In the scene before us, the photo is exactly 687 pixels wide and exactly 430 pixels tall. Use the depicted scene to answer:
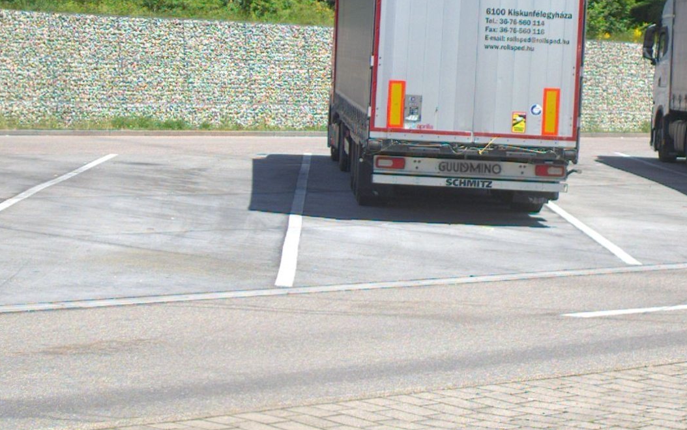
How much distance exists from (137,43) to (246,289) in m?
33.6

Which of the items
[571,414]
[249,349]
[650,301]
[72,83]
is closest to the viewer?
[571,414]

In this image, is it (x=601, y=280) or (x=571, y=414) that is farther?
(x=601, y=280)

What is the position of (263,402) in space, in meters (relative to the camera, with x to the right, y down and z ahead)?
(-0.41, 0.95, 11.48)

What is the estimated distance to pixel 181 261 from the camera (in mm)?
20807

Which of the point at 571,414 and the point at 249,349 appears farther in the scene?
the point at 249,349

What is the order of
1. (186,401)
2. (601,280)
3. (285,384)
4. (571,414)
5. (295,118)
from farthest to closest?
(295,118), (601,280), (285,384), (186,401), (571,414)

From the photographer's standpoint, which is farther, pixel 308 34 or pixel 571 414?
pixel 308 34

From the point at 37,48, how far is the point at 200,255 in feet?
94.9

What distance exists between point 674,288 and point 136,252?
525cm

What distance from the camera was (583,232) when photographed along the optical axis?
26481 mm

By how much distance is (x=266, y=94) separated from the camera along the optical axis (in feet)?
178

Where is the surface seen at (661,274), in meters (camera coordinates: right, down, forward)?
(3.06, 0.57, 21.45)

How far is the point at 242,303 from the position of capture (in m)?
17.5

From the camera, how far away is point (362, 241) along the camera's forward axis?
23556 mm

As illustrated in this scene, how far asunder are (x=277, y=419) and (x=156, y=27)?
4288 cm

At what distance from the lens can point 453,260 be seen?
22.1 metres

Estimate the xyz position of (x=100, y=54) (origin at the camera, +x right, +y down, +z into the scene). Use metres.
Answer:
(-5.54, -3.63, 50.81)

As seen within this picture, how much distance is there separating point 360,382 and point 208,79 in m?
41.2

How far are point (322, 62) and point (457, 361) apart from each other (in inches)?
1686

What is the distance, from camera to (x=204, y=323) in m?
15.6

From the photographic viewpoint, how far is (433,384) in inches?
477

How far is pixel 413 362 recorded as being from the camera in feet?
43.2
